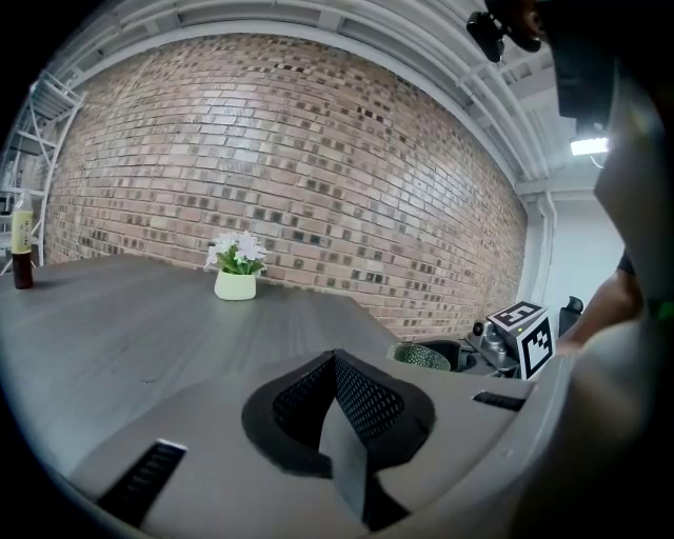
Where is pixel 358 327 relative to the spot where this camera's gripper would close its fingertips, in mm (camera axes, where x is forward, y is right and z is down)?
(342, 57, 124)

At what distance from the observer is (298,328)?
37.1 cm

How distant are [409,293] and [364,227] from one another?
1.615 ft

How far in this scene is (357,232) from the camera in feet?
2.52

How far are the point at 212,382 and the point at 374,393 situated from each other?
0.22 meters

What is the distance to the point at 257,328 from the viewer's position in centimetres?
31.9

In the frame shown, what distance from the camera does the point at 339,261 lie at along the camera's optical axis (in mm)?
765

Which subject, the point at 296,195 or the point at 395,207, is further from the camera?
the point at 395,207

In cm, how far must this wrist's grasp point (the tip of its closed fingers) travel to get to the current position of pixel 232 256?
41.8

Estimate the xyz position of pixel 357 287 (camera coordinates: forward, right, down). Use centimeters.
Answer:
(81.3, 10.7, 10.2)

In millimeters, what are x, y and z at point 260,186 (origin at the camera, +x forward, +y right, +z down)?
(610, -331, -355)

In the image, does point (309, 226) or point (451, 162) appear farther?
point (451, 162)

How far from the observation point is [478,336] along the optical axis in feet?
0.53

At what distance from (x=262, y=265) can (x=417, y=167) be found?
100.4 cm

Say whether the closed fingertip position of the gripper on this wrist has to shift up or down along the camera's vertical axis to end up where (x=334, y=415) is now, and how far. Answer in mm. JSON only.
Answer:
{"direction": "down", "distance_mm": 138}

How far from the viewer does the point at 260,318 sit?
1.214ft

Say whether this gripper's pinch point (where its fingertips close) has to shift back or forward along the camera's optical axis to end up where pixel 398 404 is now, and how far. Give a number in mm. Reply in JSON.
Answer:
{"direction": "back", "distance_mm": 60}

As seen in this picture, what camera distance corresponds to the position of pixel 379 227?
31.43 inches

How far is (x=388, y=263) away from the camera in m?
0.84

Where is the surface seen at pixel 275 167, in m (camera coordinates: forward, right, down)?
(0.613, -0.272, -0.446)

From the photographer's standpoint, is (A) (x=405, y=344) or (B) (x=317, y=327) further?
(B) (x=317, y=327)

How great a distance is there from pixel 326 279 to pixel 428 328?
870 millimetres

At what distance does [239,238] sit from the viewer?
0.41 m

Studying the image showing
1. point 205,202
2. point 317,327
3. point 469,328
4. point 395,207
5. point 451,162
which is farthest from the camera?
point 469,328

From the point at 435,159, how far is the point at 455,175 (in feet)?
0.76

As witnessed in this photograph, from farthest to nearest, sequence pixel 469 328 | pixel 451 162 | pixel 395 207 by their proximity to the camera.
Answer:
pixel 469 328, pixel 451 162, pixel 395 207

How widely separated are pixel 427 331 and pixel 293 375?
1.26 m
